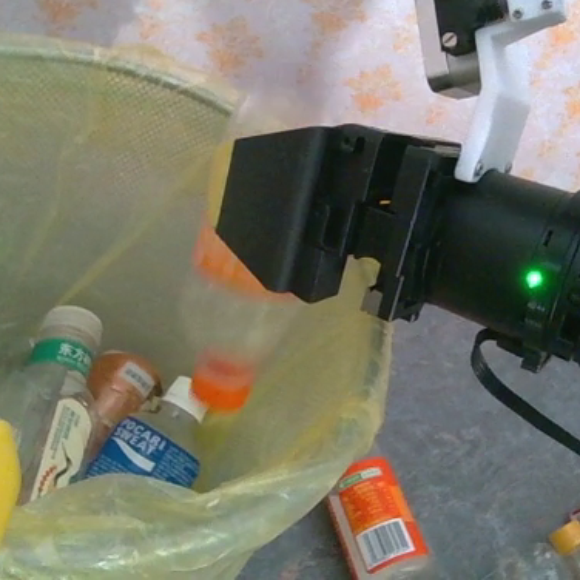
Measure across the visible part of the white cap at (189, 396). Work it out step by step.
True size: about 2.7 cm
Edge pixels: (171, 385), (205, 406)
Apparent size = sqrt((205 - 171)^2 + (406 - 385)^2) = 40 px
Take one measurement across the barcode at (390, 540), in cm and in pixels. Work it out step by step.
True size: about 3.5 cm
Edge pixels: (361, 553), (406, 533)
Apparent size = sqrt((406 - 361)^2 + (553 - 533)^2) = 49 px
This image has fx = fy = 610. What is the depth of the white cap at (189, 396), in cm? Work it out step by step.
Distance from the camera = focal length * true size / apparent size = 610 * 2.7 / 40 = 41.2 cm
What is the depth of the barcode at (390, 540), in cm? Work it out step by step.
Distance from the camera = focal length * true size / apparent size = 610 * 3.5 / 49 = 43.6 cm
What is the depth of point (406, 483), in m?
0.541
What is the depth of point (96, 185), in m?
0.375
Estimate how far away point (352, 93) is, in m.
0.578
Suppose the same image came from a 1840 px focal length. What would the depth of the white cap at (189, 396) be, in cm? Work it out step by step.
Distance from the camera = focal length * true size / apparent size = 1840 * 2.7 / 40 = 124.2 cm
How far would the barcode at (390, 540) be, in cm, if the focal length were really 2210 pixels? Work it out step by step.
Distance from the camera = focal length * true size / apparent size = 2210 * 3.5 / 49 = 157.9 cm
